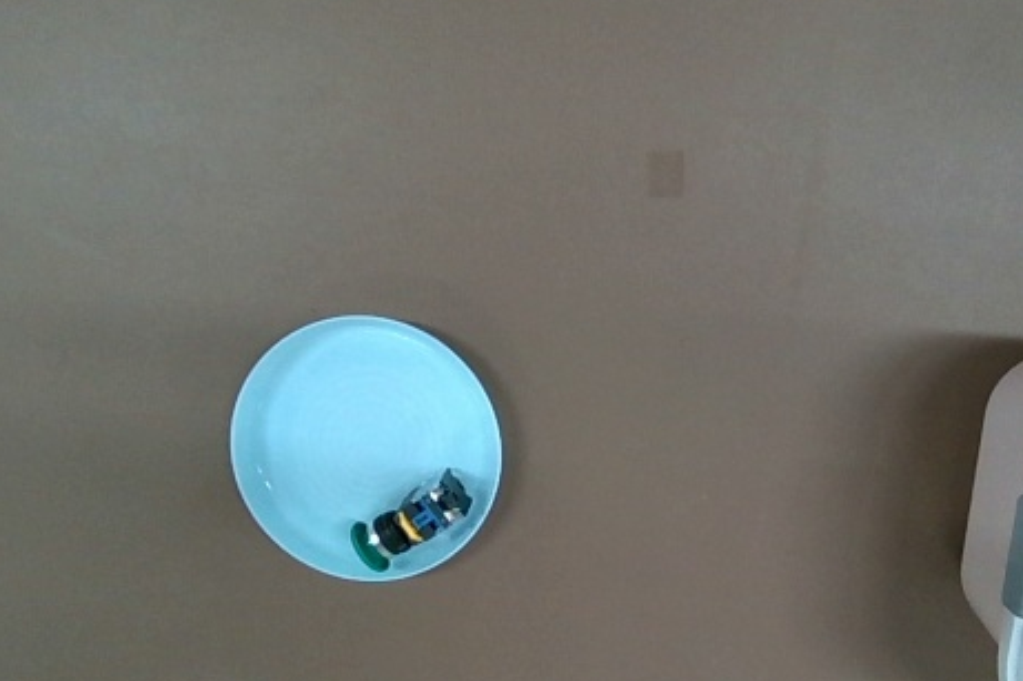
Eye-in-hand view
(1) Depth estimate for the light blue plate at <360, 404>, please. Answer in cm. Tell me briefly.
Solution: The camera sees the light blue plate at <360, 404> at a depth of 59.3 cm.
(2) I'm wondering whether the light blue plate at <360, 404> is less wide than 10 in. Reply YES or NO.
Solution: YES
